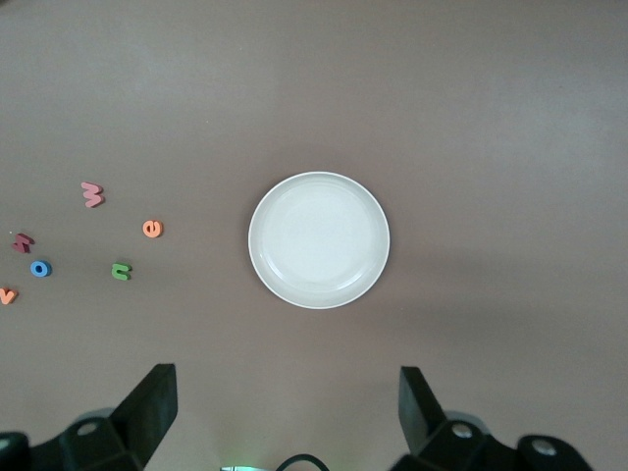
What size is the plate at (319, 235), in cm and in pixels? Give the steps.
True size ≈ 19.8 cm
Opposite edges: (248, 240), (389, 240)
Size in pixels = 389 − 248 = 141 px
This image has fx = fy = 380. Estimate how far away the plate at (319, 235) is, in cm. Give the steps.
Distance from the camera = focal length × true size / size in pixels = 380 × 19.8 / 141 = 53.4 cm
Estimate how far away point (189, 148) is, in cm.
53.1
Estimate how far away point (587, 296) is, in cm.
57.0
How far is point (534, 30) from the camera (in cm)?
49.1
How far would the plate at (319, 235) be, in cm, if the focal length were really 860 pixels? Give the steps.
Distance from the camera = focal length × true size / size in pixels = 860 × 19.8 / 141 = 120.8 cm
